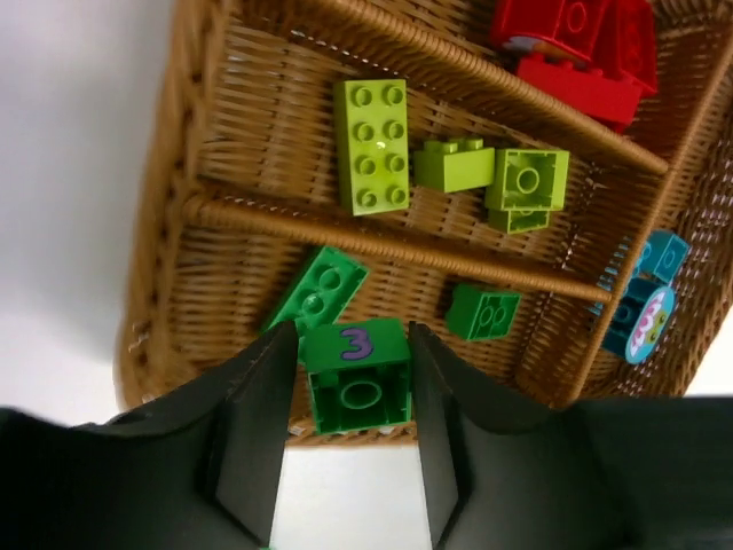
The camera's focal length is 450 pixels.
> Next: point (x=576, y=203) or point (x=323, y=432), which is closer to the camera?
point (x=323, y=432)
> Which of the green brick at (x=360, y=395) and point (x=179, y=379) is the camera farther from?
point (x=179, y=379)
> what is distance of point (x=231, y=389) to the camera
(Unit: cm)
approximately 8.9 centimeters
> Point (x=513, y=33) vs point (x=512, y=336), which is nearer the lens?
point (x=513, y=33)
